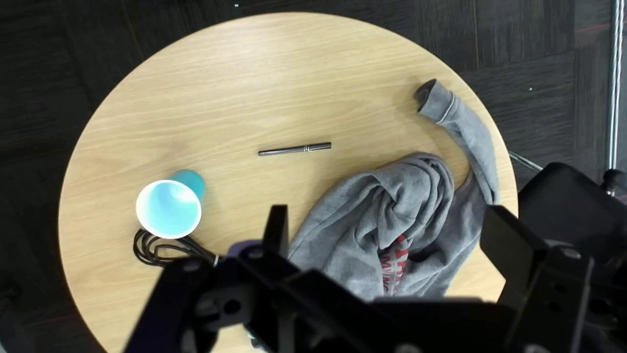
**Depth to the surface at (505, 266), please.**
The surface at (505, 266) is at a depth of 0.5 ft.

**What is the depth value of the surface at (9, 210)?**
The surface at (9, 210) sits 4.6 ft from the camera.

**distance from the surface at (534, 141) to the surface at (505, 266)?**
The direct distance between the surface at (534, 141) and the surface at (505, 266) works out to 5.6 ft.

